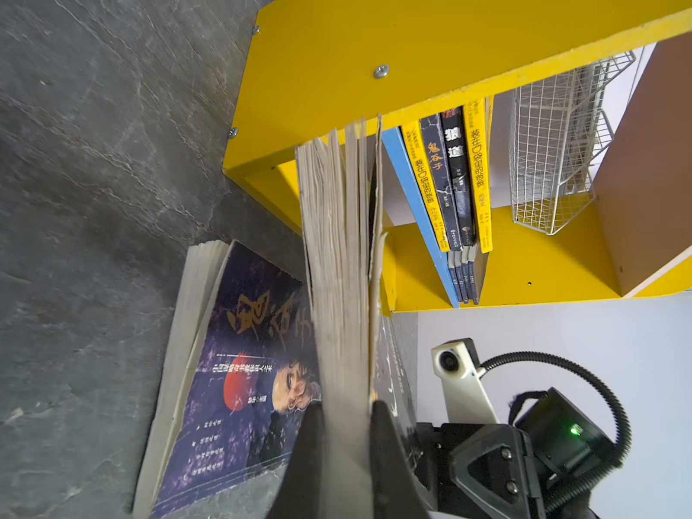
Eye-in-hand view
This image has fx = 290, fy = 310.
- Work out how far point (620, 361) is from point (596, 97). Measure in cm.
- 61.9 centimeters or so.
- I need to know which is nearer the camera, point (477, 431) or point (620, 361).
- Point (477, 431), I think.
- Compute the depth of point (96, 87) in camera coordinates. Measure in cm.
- Point (96, 87) sits about 16.1 centimeters away.
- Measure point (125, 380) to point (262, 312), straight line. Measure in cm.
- Just about 9.3 centimeters.
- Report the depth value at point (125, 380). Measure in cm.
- Point (125, 380) sits about 16.0 centimeters away.
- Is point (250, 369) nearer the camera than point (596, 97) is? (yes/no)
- Yes.
